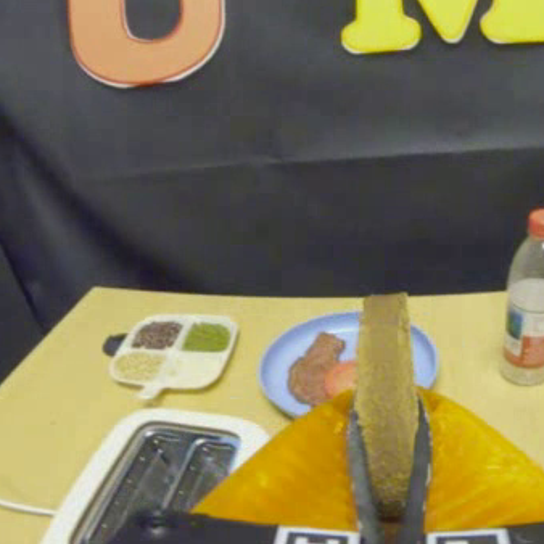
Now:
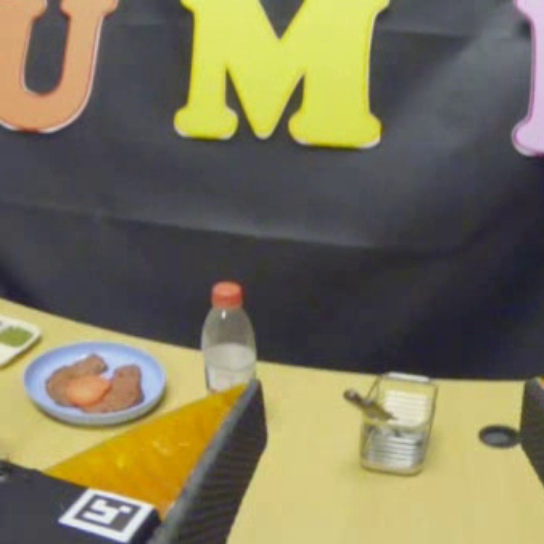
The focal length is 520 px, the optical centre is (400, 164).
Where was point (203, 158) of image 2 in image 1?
[380, 76]
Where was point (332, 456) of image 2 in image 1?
out of view
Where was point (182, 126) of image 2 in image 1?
[353, 43]
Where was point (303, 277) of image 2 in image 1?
[516, 188]
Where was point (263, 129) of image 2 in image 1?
[452, 33]
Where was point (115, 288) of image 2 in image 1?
[299, 243]
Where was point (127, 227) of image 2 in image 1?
[308, 170]
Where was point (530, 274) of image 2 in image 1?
out of view
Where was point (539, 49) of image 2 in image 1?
out of view
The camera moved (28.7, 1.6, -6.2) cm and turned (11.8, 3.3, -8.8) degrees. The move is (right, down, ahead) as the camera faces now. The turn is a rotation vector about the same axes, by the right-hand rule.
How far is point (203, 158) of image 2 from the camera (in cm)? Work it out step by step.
In image 1: (380, 76)
Lens distortion: too large to triangulate
Depth by eye ~ 83.2 cm
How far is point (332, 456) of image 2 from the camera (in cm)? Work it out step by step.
In image 1: out of view, so can't triangulate
Depth by eye ~ 52.3 cm
